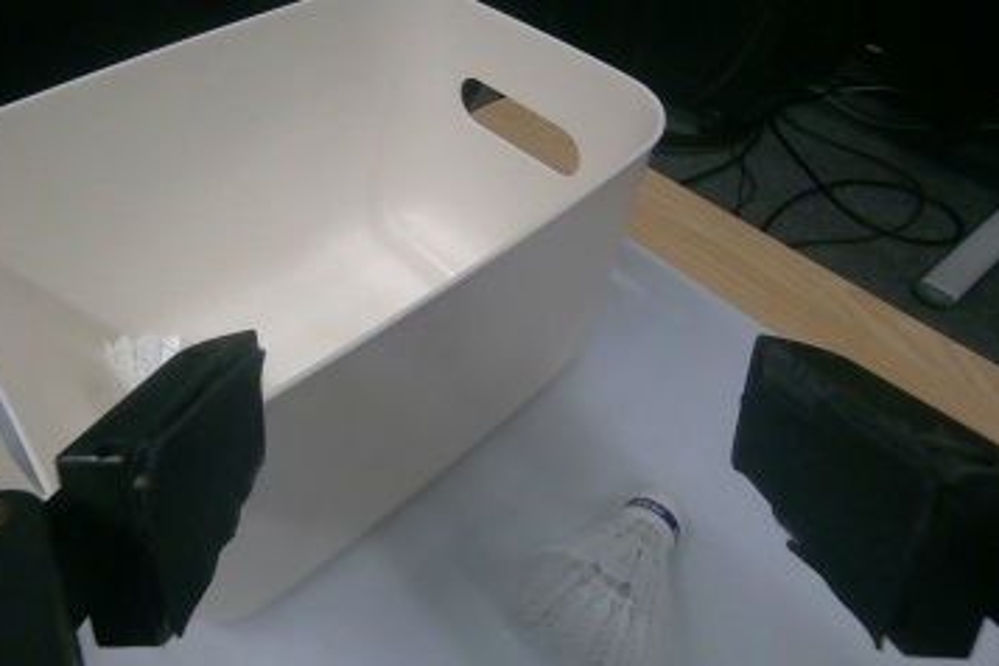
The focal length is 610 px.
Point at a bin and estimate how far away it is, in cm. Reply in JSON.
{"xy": [267, 239], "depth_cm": 35.2}
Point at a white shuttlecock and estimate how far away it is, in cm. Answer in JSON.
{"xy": [603, 580], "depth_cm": 26.3}
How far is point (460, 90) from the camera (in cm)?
32.7
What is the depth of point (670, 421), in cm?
31.4
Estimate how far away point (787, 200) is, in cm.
139.7
